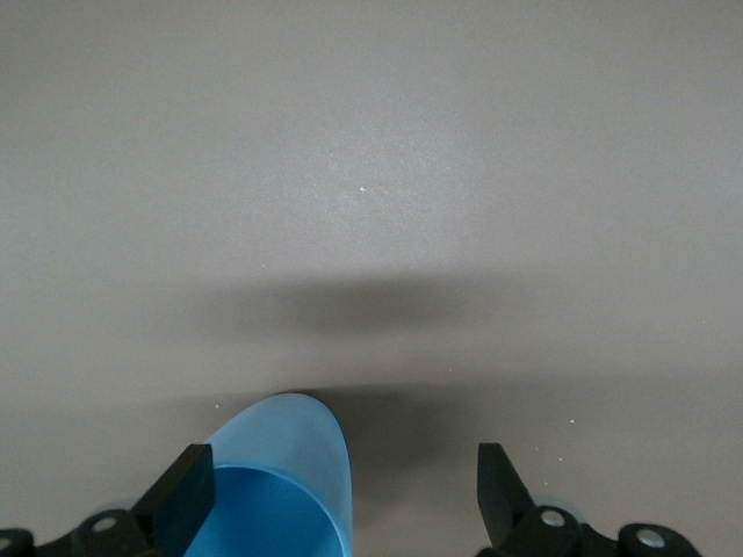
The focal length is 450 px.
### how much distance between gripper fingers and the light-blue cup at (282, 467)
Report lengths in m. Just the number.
0.023

